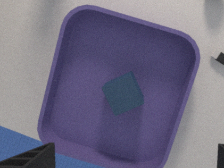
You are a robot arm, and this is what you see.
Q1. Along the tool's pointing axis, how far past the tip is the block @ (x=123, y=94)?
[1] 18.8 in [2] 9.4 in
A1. [2]

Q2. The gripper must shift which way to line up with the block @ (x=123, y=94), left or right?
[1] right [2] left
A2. [2]

